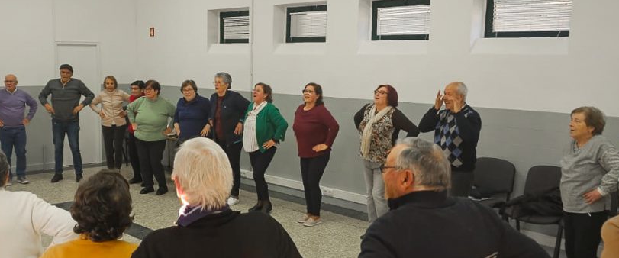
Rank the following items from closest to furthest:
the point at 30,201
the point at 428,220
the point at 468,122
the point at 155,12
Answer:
the point at 428,220 → the point at 30,201 → the point at 468,122 → the point at 155,12

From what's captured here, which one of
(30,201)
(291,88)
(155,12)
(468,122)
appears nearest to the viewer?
(30,201)

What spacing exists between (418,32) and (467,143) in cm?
200

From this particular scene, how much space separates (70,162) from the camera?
9961 mm

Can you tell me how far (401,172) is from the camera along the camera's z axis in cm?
201

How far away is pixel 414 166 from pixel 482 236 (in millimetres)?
288

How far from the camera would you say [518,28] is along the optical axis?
6.46 m

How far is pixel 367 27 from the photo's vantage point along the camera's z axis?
754 centimetres

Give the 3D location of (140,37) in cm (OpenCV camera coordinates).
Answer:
(-267, -144, 1029)

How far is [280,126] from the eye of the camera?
6970 mm

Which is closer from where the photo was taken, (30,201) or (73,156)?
(30,201)

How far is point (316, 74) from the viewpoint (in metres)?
7.89

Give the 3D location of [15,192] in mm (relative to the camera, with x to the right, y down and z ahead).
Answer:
(-1093, 236, 2360)

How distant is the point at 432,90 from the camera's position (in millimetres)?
6779

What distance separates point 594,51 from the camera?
18.8 ft

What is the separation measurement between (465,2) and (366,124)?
1548 mm

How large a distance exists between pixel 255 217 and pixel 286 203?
586 cm

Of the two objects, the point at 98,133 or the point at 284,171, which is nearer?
the point at 284,171

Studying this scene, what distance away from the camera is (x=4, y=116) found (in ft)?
27.0

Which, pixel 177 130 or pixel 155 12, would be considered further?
pixel 155 12

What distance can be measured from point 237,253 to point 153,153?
21.2 ft

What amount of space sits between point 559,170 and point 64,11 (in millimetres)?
7142

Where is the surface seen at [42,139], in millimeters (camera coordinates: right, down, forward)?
(-3959, 146, 9472)
